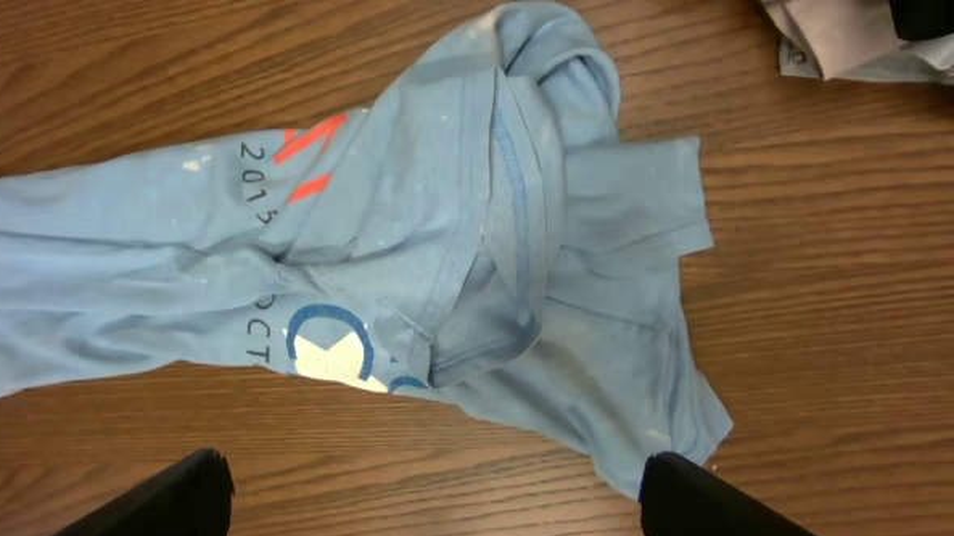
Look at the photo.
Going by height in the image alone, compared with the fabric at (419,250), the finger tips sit lower.
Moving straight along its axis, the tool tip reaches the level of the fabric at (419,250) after 199 mm.
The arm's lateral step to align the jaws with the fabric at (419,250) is 10 mm to the left.
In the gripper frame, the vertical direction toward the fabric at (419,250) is down.
